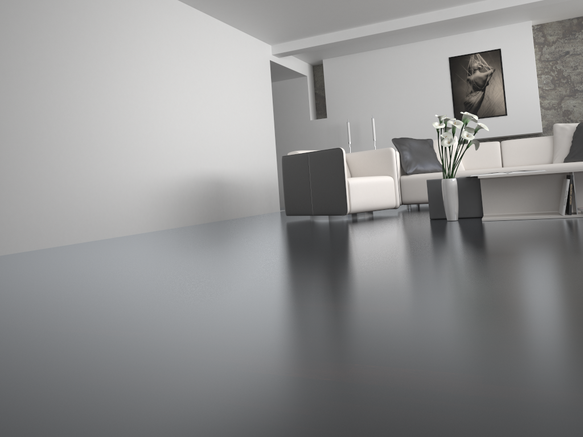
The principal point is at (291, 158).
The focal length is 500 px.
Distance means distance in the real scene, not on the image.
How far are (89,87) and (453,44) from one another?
5.55 meters

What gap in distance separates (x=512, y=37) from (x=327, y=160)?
438cm

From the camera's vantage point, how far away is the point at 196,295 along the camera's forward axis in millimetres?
1615

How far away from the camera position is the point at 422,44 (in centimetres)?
792

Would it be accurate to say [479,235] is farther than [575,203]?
No

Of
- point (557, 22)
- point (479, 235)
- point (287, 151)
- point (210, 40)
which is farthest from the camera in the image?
point (287, 151)

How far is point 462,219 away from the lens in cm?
376

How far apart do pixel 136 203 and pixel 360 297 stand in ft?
12.1

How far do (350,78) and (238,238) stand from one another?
5465mm

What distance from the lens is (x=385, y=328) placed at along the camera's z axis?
1096mm

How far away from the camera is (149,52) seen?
16.6ft

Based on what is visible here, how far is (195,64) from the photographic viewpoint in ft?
18.9

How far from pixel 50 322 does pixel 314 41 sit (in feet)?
20.9

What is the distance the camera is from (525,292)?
4.39 feet

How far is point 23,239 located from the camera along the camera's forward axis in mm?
3642

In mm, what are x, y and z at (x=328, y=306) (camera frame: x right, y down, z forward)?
(99, 394, 1329)

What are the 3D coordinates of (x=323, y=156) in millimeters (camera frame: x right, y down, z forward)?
(299, -15, 4662)

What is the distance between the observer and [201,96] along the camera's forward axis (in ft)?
19.1

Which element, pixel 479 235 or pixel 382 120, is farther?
pixel 382 120

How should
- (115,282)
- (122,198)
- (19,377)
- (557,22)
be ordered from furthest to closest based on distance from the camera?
1. (557,22)
2. (122,198)
3. (115,282)
4. (19,377)

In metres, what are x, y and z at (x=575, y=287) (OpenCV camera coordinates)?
(0.76, 0.35, 1.35)

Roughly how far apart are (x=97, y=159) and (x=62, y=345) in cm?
342

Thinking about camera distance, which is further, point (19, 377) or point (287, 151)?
point (287, 151)
